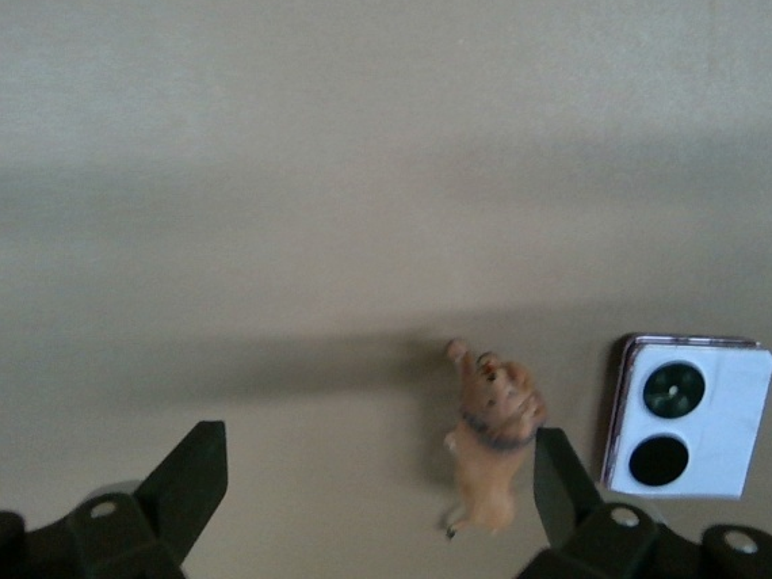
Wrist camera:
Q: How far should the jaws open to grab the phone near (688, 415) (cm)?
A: 7.5 cm
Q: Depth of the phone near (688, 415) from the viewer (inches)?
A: 10.1 in
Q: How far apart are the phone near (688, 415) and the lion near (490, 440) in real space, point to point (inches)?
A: 4.5 in
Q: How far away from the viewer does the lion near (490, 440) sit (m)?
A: 0.209 m
